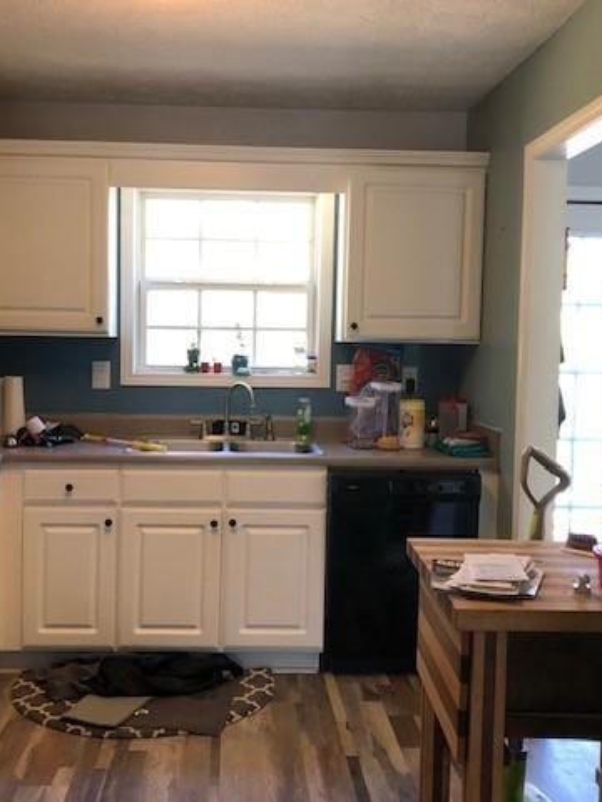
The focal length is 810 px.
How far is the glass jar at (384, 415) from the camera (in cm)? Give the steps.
Endpoints: (385, 381), (385, 449)
Physical span ≈ 30.9 cm
Span in the image = 449 − 381 = 68 px
Depth = focal length × physical span / span in the image = 810 × 30.9 / 68 = 368.1 cm
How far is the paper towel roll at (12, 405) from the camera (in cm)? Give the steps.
Endpoints: (14, 375), (14, 433)
Physical span ≈ 25.8 cm
Span in the image = 433 − 375 = 58 px
Depth = focal length × physical span / span in the image = 810 × 25.8 / 58 = 360.3 cm
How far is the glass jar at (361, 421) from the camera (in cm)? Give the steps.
Endpoints: (361, 394), (365, 448)
Physical span ≈ 24.3 cm
Span in the image = √((365 − 361)² + (448 − 394)²) = 54 px
Depth = focal length × physical span / span in the image = 810 × 24.3 / 54 = 364.5 cm
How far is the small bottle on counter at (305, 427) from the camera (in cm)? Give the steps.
Endpoints: (305, 396), (303, 451)
Physical span ≈ 24.9 cm
Span in the image = √((305 − 303)² + (451 − 396)²) = 55 px
Depth = focal length × physical span / span in the image = 810 × 24.9 / 55 = 366.7 cm
